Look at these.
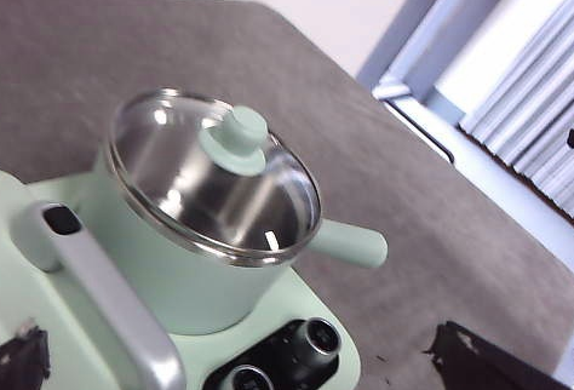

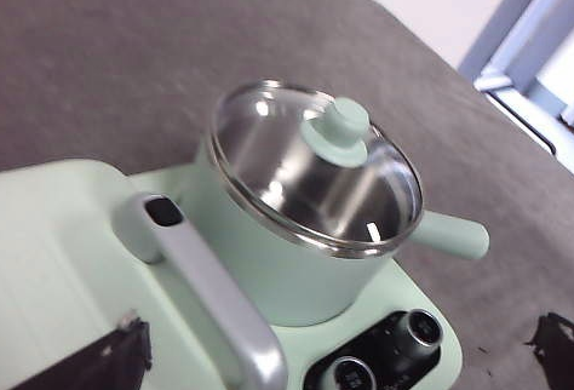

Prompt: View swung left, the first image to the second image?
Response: Yes.

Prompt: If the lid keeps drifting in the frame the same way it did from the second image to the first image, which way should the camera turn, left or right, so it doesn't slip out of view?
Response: Left.

